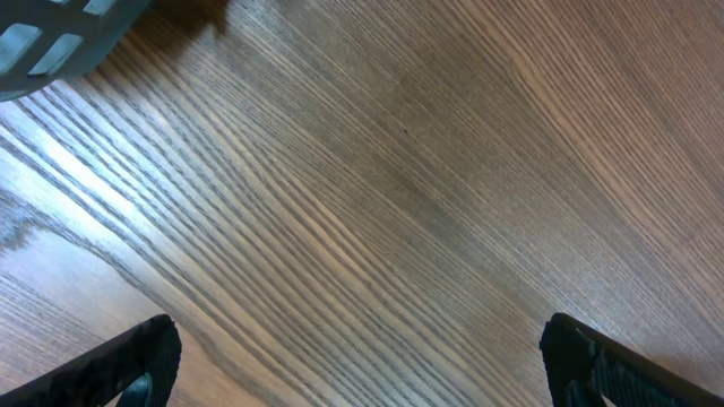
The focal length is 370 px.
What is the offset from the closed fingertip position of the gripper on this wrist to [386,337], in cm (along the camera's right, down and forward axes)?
(1.5, 5.1, 13.9)

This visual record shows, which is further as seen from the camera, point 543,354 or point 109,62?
point 109,62

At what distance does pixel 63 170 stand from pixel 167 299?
91mm

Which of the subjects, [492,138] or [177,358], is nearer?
[177,358]

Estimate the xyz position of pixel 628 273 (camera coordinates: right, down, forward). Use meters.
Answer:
(0.170, 0.044, 0.234)

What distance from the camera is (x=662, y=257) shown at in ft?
0.766

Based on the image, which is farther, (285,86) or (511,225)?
(511,225)

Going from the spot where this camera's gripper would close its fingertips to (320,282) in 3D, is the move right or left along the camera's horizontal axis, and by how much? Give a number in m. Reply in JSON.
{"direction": "left", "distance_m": 0.025}

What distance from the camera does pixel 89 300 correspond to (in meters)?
0.216

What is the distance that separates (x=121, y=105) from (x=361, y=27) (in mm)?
132

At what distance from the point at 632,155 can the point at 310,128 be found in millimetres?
189

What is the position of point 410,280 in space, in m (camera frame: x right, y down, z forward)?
(0.028, 0.047, 0.226)

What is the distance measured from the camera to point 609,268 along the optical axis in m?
0.233

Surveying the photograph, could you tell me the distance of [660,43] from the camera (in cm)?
20.1

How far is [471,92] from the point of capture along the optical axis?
200 millimetres

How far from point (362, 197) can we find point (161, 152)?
11.3 centimetres

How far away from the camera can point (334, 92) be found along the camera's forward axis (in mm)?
196

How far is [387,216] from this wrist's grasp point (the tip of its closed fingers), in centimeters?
12.3

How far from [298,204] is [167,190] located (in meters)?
0.072

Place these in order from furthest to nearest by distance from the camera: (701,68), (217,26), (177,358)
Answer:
1. (701,68)
2. (217,26)
3. (177,358)

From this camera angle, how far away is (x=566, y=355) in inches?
3.35

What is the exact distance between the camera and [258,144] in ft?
0.657

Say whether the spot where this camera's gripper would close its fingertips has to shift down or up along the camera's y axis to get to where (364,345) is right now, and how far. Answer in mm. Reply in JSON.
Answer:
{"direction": "down", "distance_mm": 56}

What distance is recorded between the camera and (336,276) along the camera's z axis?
222mm

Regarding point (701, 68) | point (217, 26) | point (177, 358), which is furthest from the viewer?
point (701, 68)

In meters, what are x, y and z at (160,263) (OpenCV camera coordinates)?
(-0.119, 0.035, 0.214)

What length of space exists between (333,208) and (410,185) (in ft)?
0.151
